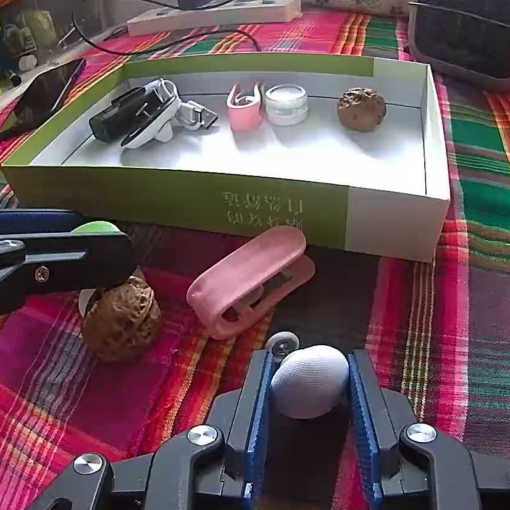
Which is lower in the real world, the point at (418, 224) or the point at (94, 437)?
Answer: The point at (94, 437)
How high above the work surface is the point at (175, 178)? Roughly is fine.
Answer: 3 cm
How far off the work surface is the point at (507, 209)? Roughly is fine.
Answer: 0 cm
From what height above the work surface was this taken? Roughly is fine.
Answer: 12 cm
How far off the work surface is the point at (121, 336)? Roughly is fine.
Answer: 2 cm
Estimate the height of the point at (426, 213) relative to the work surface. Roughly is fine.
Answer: 3 cm
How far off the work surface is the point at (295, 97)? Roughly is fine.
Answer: 2 cm
